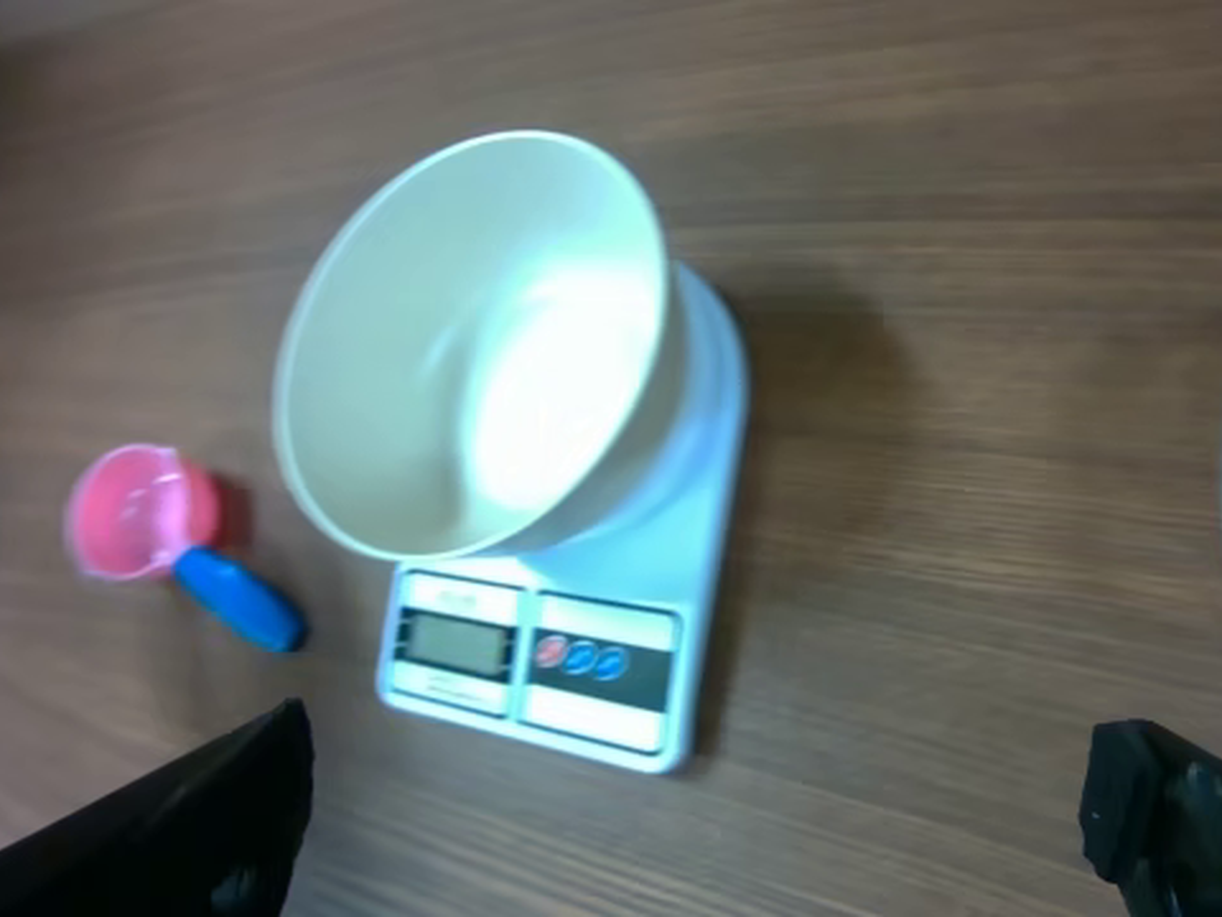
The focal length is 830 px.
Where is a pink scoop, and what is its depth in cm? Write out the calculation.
Pixel: (141, 518)
Edge pixels: (142, 444), (142, 576)
Size in pixels = 576 - 444 = 132 px
Real size ≈ 7.4 cm
Distance = focal length × real size / size in pixels = 830 × 7.4 / 132 = 46.5 cm
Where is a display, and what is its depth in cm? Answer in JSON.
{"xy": [456, 645], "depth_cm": 36.0}
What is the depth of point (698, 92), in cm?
42.3
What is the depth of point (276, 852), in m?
0.087
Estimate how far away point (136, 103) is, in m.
0.645
